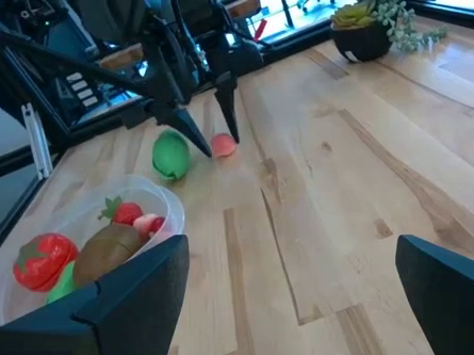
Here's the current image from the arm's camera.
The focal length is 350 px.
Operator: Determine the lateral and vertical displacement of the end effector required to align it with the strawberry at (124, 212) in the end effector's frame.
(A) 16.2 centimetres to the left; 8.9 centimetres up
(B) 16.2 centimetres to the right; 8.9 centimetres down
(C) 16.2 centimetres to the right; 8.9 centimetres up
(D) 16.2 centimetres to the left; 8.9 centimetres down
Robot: D
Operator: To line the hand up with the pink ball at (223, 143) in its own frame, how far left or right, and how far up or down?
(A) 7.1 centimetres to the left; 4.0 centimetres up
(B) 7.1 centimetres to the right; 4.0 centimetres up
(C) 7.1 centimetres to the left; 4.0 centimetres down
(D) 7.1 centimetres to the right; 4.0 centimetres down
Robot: C
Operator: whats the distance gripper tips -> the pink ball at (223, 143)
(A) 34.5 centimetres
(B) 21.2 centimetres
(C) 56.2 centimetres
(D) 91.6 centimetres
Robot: A
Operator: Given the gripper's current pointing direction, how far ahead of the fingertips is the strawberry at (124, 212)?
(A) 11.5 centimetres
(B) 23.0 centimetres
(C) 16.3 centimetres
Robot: B
